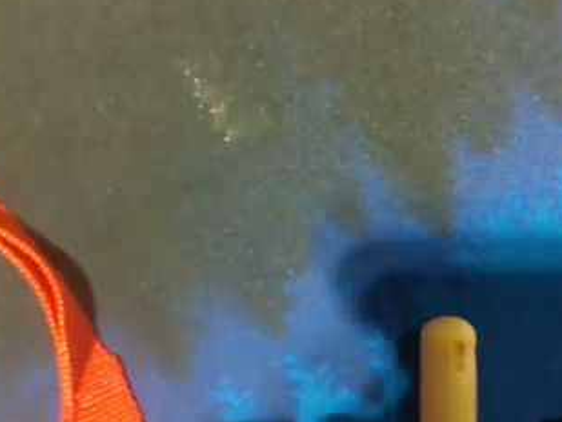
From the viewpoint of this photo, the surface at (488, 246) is 0.223 m away.
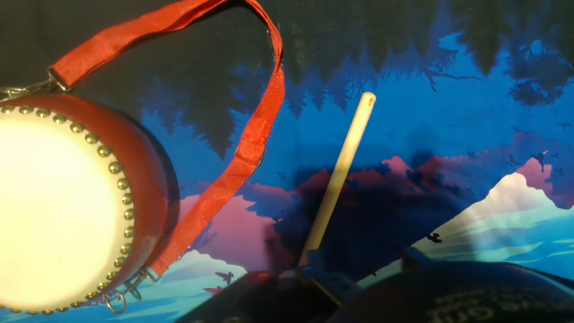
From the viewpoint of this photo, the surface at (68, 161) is 0.304 m away.
